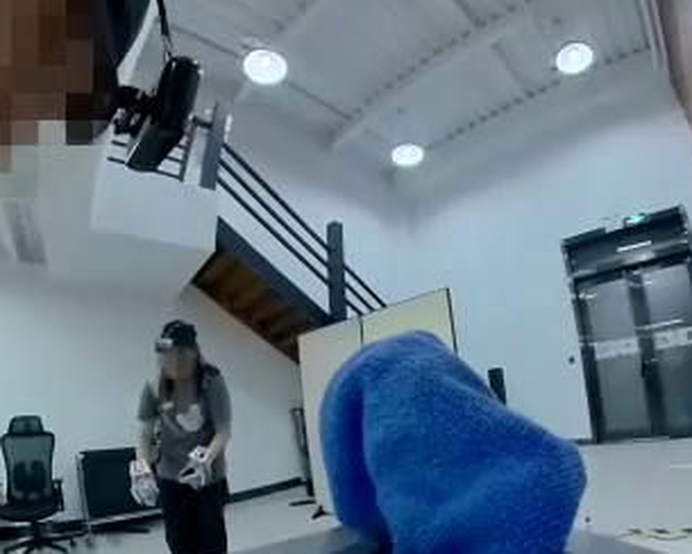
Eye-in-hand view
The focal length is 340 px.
sensor-to-spot at x=665, y=507 distance - 1.37 m.
the spot at x=248, y=114 observed depth - 5.73 m.
3D distance between the spot at x=343, y=325 and the spot at x=248, y=114 - 4.32 m.
lens-to-spot at x=182, y=273 distance - 3.71 m.
the spot at x=488, y=246 depth value - 5.73 m.
the spot at x=373, y=121 distance to camera - 6.39 m.
the spot at x=516, y=384 z distance from camera - 4.82 m.
